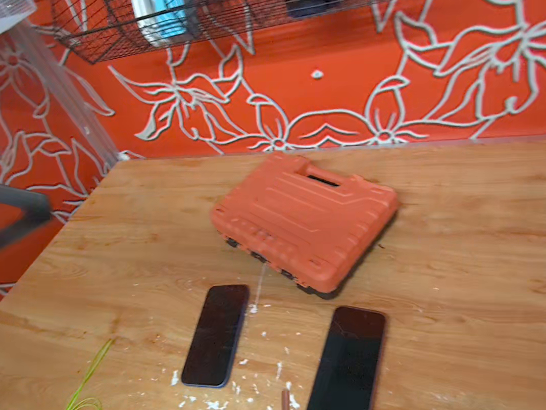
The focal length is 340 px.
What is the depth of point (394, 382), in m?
0.396
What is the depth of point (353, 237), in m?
0.474
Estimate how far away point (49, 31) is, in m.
0.726
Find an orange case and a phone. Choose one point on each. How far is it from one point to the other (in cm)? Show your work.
Orange case: pixel (306, 216), depth ~ 52.0 cm
Phone: pixel (341, 398), depth ~ 39.7 cm
Difference in the image plane ~ 20.9 cm
Depth difference = 52.0 - 39.7 = 12.3 cm
Distance = sqrt(difference in the image plane**2 + depth difference**2) = sqrt(20.9**2 + 12.3**2) = 24.3 cm
